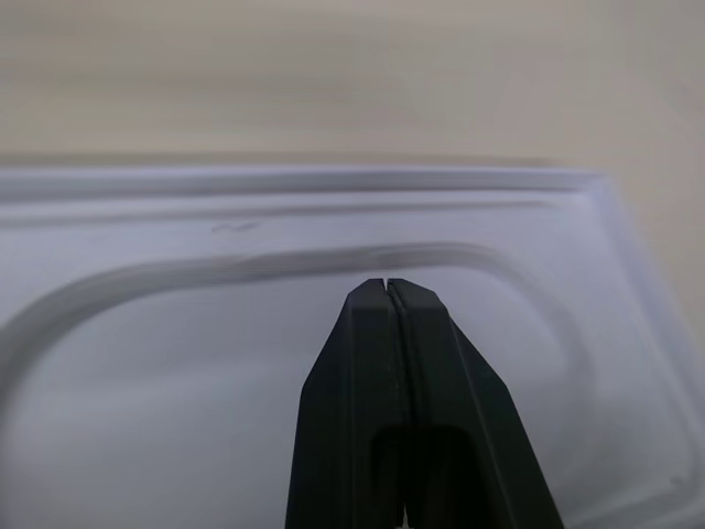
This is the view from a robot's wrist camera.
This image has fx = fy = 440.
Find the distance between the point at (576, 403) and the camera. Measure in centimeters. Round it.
It's roughly 11 centimeters from the lens.
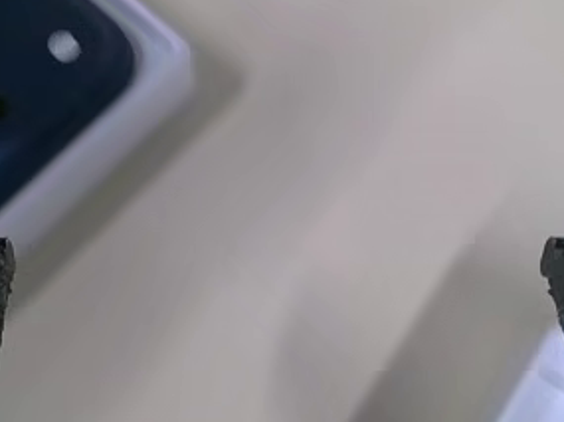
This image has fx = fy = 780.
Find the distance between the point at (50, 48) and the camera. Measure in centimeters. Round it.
It's roughly 17 centimeters from the lens.
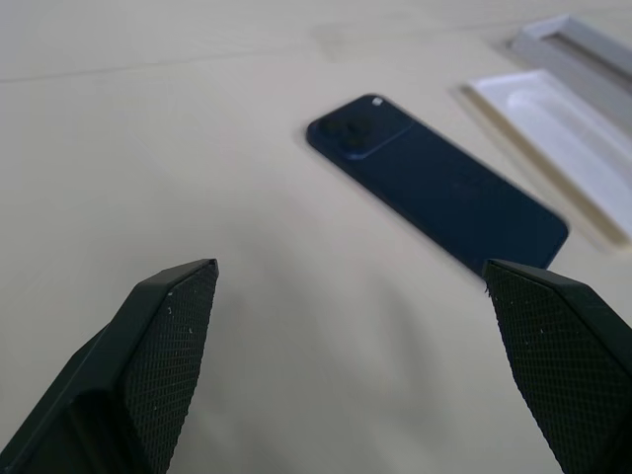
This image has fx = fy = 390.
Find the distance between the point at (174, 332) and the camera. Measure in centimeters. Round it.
It's roughly 7 centimeters from the lens.
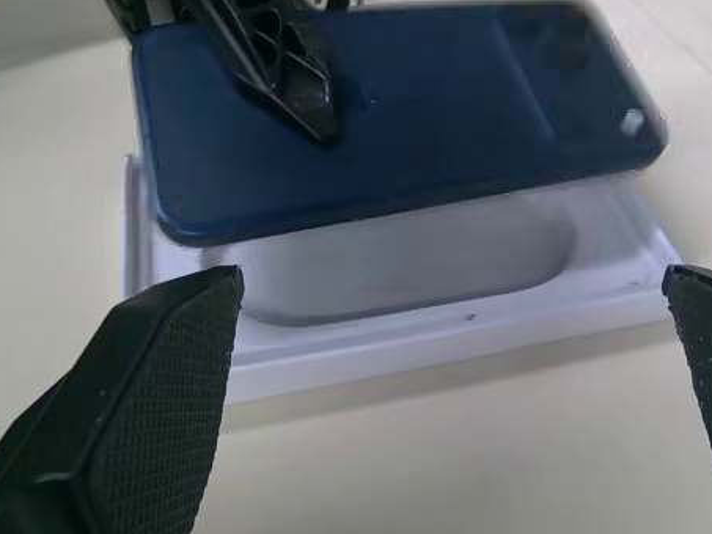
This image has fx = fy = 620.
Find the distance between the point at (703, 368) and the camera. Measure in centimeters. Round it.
It's roughly 9 centimeters from the lens.
